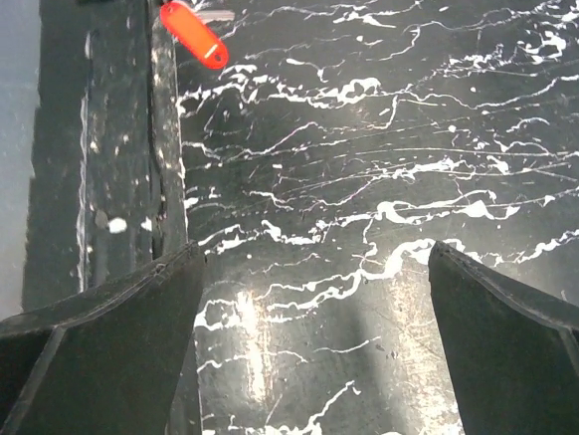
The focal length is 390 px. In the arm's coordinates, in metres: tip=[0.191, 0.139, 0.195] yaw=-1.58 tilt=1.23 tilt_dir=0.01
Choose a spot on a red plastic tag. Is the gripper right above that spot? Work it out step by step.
Red plastic tag: at (180, 19)
Spot straight below the gripper: (331, 303)
Offset right in the picture ≈ -0.087 m
Offset up in the picture ≈ 0.156 m
Picture right, in the arm's axes = (cos(yaw), sin(yaw)) = (cos(-1.58), sin(-1.58)) = (-0.009, -1.000)
Picture up, in the arm's axes = (-sin(yaw), cos(yaw)) = (1.000, -0.009)
Move = offset right * picture right + offset up * picture up = -0.087 * (-0.009, -1.000) + 0.156 * (1.000, -0.009) = (0.157, 0.086) m
Goal = tip + move = (0.191, 0.139) + (0.157, 0.086) = (0.348, 0.225) m
Distance to move = sqrt(0.157^2 + 0.086^2) = 0.179 m
Lined up (within 0.02 m)? 0.179 >= 0.02, so no
